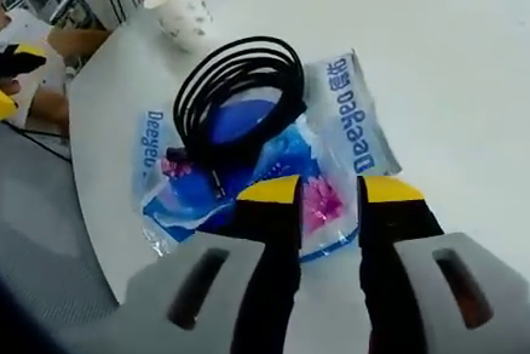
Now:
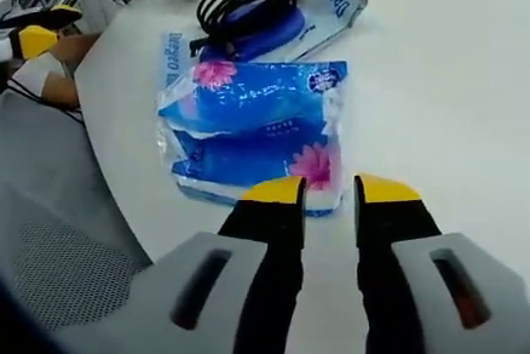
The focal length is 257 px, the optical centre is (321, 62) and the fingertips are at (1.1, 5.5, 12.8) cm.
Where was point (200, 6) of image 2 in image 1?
[179, 96]
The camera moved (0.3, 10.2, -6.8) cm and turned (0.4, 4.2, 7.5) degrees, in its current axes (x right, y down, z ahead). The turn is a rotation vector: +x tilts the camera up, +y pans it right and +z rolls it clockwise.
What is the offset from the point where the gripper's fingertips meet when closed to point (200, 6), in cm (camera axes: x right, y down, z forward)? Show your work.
Match in image 1: (179, 96)
Lens distortion: too large to triangulate
Estimated depth ≈ 23.7 cm
Right of the camera ≈ -12.4 cm
Down from the camera ≈ -5.7 cm
Offset = (right, down, depth) - fingertips = (-12.4, -5.7, 23.7) - (1.1, 5.5, 12.8) = (-13.5, -11.2, 10.9) cm
Between the fingers? no
